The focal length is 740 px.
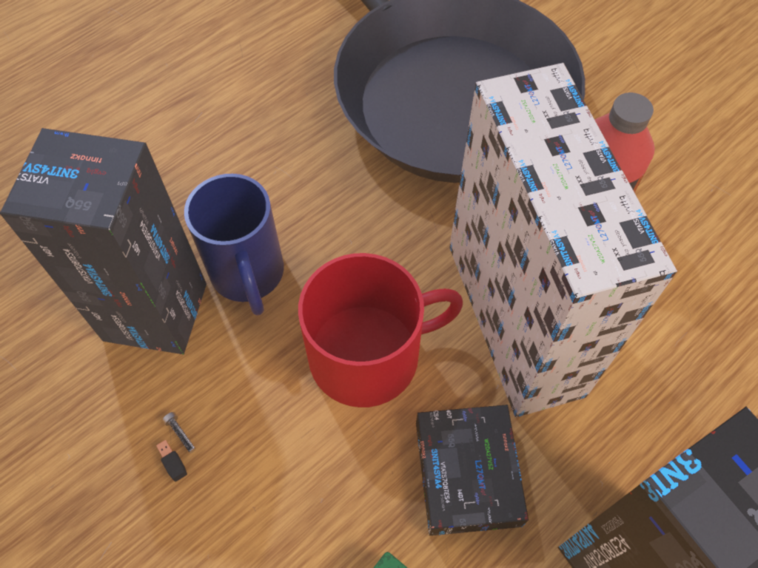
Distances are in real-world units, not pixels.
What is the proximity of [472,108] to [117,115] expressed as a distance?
0.407m

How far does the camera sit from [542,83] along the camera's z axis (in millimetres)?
484

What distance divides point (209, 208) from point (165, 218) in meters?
0.081

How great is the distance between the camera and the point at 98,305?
558 mm

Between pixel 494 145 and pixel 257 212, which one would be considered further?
pixel 257 212

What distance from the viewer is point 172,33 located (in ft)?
2.621

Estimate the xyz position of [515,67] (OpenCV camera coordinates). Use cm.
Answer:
(14.1, -22.4, 77.0)

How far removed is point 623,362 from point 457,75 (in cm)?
33.8

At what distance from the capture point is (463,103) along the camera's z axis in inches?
29.41

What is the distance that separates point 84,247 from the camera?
477mm

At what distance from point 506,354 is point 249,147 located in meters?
0.330

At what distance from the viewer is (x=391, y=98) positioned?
75.0 centimetres

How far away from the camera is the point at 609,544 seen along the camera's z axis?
1.487 ft

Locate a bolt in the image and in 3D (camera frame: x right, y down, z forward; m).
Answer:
(178,430), at (-0.157, 0.115, 0.583)

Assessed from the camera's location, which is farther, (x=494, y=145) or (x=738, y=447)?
(x=494, y=145)

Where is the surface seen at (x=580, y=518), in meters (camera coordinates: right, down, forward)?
(0.152, 0.176, 0.559)

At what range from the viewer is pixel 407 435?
0.589 meters

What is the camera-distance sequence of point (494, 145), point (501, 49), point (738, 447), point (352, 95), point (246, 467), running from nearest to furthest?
1. point (738, 447)
2. point (494, 145)
3. point (246, 467)
4. point (352, 95)
5. point (501, 49)
